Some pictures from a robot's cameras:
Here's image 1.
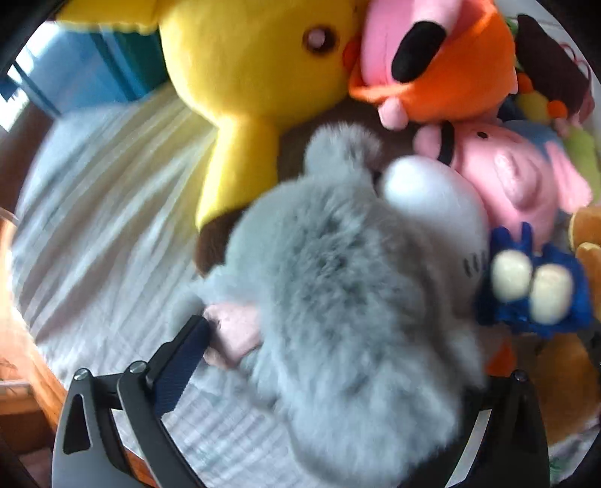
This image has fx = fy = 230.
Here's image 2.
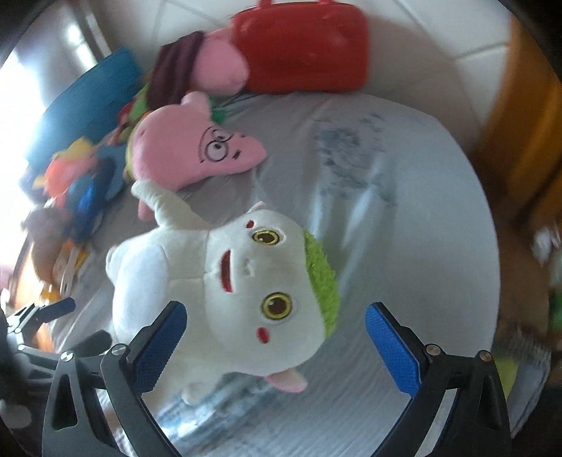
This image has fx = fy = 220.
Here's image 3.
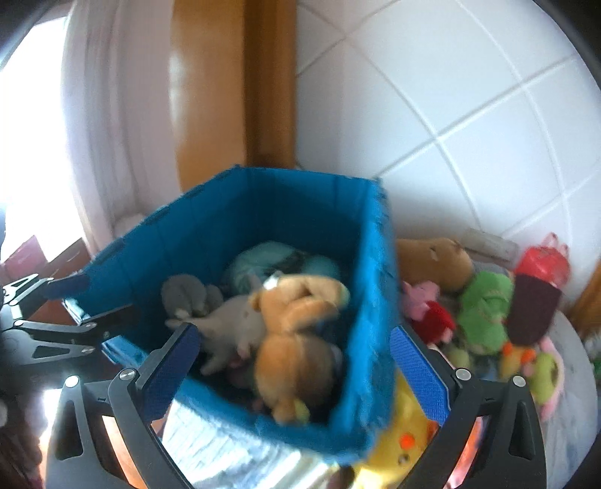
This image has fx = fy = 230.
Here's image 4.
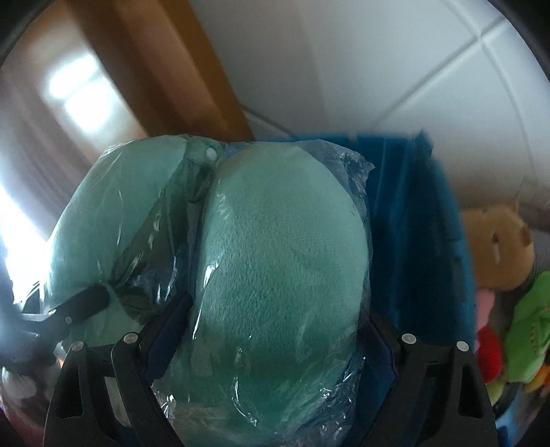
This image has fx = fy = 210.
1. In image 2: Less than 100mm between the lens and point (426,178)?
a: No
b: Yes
a
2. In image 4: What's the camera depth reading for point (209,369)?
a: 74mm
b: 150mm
a
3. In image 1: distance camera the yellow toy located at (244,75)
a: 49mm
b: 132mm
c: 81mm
c
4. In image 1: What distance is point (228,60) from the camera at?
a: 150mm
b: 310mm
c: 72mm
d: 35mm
c
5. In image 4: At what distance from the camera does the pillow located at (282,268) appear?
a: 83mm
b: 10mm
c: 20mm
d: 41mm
a
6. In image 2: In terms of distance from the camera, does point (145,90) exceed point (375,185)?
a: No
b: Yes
b
